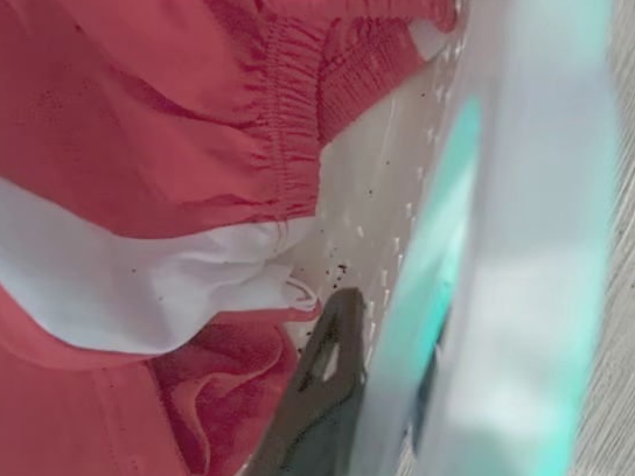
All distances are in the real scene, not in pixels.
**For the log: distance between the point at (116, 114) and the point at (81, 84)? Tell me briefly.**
Approximately 1.2 cm.

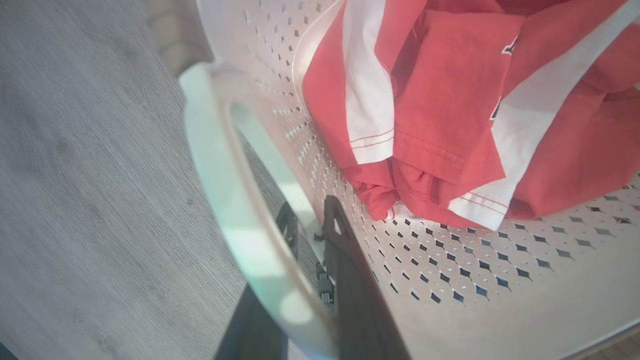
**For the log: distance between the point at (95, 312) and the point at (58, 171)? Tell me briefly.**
Approximately 27.1 cm.

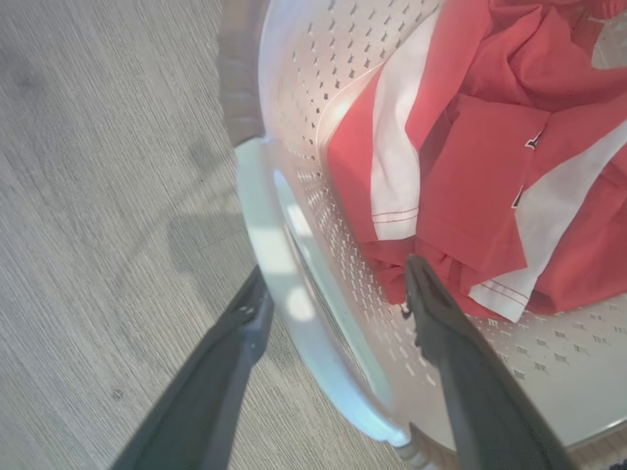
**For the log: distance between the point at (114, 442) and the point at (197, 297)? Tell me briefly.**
Approximately 15.8 cm.

